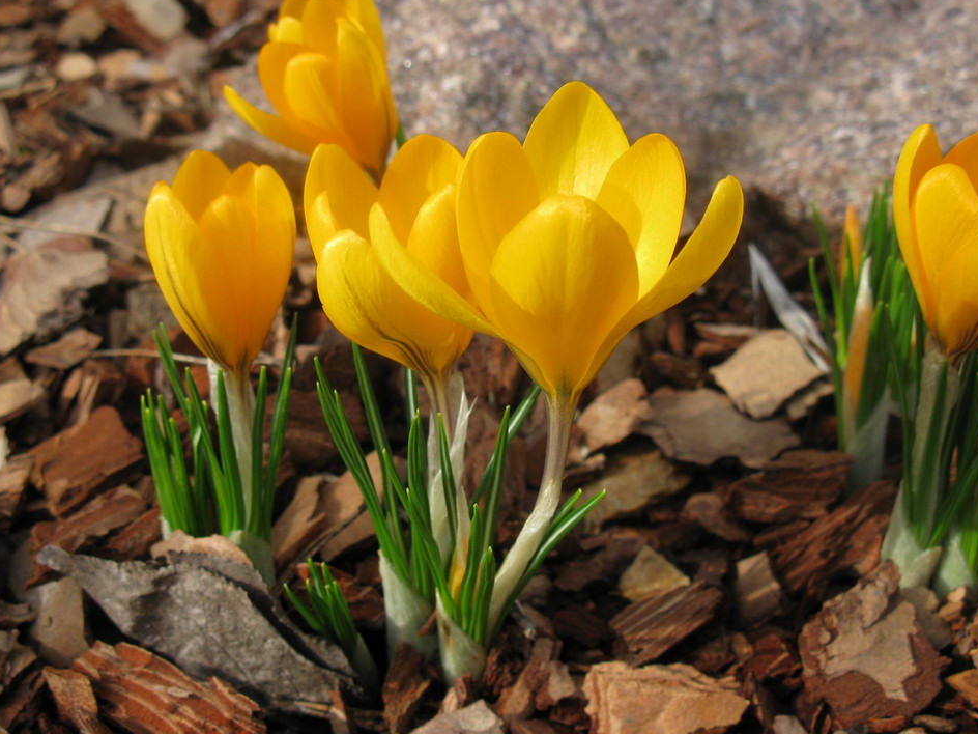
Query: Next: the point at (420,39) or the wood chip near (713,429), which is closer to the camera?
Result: wood chip near (713,429)
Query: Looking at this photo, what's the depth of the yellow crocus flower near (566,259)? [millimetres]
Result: 219
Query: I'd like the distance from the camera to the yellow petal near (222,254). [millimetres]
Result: 255
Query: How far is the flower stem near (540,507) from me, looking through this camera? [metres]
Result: 0.263
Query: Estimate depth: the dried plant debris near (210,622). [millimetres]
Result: 288
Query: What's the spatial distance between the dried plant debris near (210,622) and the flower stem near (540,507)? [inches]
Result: 2.8
